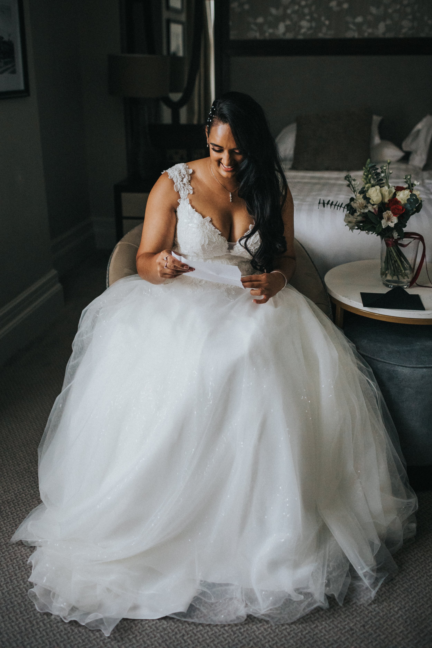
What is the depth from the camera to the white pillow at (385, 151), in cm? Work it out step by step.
Opposite edges: (370, 156), (404, 153)
True size across the view ≈ 25.2 cm
Size in pixels = sqrt((404 - 370)^2 + (156 - 153)^2) = 34 px
Focal length ≈ 560 px
Distance = focal length * true size / size in pixels = 560 * 25.2 / 34 = 415.1 cm
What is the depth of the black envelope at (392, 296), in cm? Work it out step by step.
Opposite edges: (360, 296), (420, 299)
True size across the view ≈ 21.9 cm
Size in pixels = sqrt((420 - 360)^2 + (299 - 296)^2) = 60 px
Distance = focal length * true size / size in pixels = 560 * 21.9 / 60 = 204.4 cm
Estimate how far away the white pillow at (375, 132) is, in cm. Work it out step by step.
Opposite edges: (374, 114), (372, 146)
True size across the view ≈ 23.9 cm
Size in pixels = sqrt((374 - 372)^2 + (146 - 114)^2) = 32 px
Distance = focal length * true size / size in pixels = 560 * 23.9 / 32 = 418.2 cm
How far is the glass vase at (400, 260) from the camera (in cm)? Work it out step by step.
Opposite edges: (404, 238), (404, 287)
True size across the view ≈ 19.2 cm
Size in pixels = 287 - 238 = 49 px
Distance = focal length * true size / size in pixels = 560 * 19.2 / 49 = 219.4 cm
